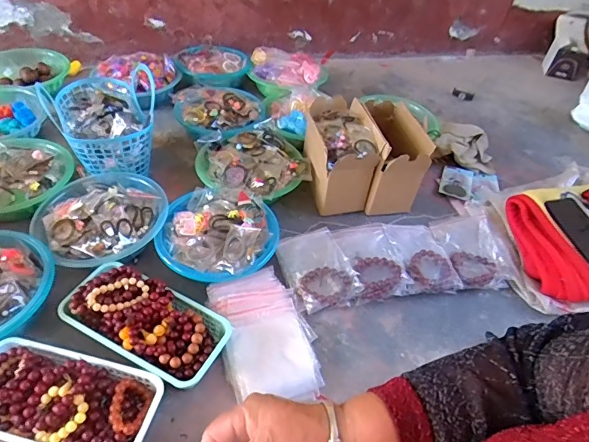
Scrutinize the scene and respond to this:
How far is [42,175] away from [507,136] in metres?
1.24

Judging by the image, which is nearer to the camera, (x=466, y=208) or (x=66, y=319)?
(x=66, y=319)

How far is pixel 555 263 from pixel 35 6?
1500mm

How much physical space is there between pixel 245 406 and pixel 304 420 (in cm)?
5.1

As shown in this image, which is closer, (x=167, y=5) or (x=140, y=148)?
(x=140, y=148)

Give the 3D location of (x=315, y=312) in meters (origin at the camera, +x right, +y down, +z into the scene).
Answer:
(0.037, 0.164, 0.767)

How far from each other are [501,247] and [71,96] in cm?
98.9

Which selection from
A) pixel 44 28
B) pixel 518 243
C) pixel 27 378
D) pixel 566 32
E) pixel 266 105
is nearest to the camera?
pixel 27 378

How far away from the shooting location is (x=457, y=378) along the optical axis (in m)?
0.36

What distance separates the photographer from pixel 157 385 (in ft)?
2.06

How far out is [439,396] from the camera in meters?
0.35

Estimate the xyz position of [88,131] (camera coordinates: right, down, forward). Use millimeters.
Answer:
(-424, -185, 878)

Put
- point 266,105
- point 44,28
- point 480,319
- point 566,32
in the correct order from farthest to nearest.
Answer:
point 566,32, point 44,28, point 266,105, point 480,319

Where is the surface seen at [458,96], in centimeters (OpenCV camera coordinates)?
(56.4, -42.8, 146.2)

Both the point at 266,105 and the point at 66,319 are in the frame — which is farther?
the point at 266,105

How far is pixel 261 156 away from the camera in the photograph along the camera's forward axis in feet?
3.14

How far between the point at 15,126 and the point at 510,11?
176.1 cm

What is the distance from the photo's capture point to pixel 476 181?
1.08m

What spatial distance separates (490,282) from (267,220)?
0.47m

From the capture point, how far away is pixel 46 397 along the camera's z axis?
1.914 ft

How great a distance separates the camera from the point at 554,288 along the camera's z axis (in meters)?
0.83

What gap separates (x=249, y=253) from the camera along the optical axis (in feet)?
2.51

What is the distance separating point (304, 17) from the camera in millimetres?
1464
